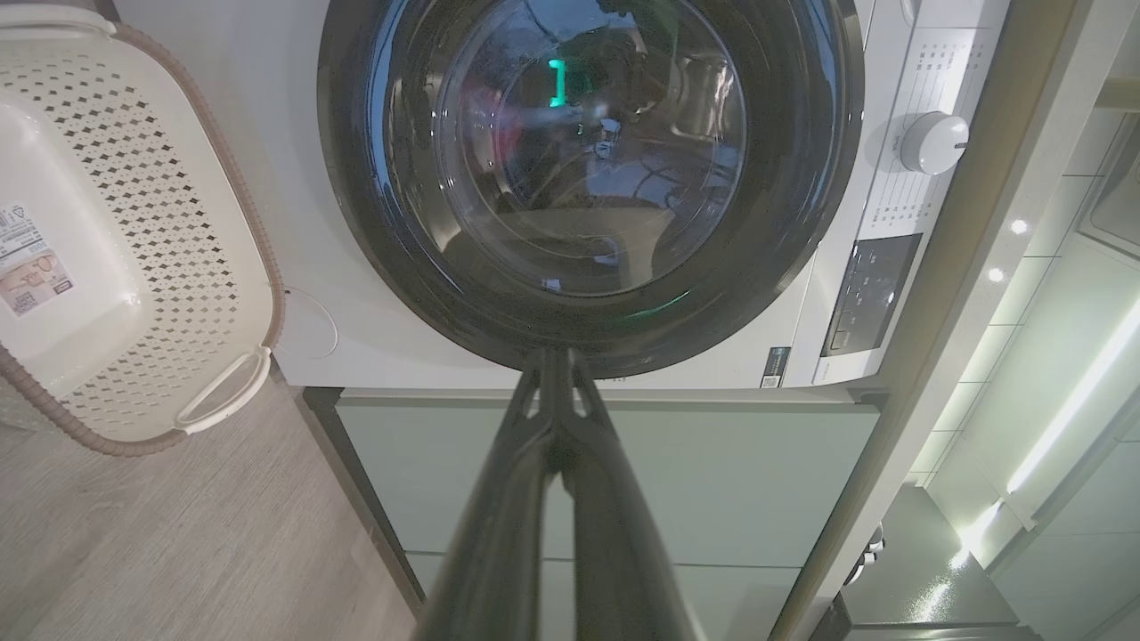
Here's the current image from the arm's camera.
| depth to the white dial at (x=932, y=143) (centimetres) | 39 |
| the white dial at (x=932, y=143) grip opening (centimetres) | 6 |
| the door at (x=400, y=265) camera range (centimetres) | 46 |
